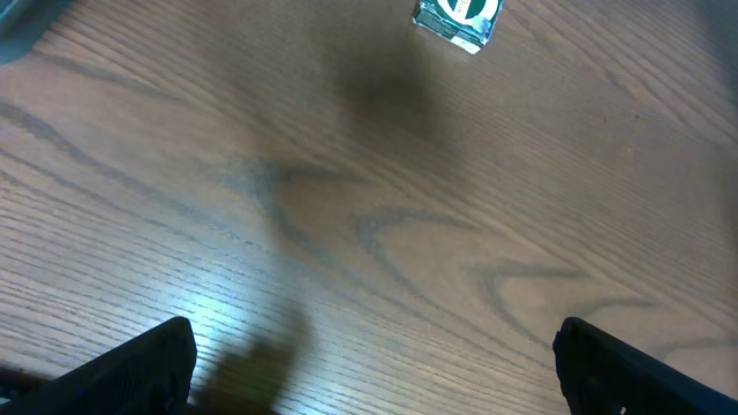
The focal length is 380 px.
axial distance tip to the green packet:
10 in
side shift to align with the green packet:
right 3 in
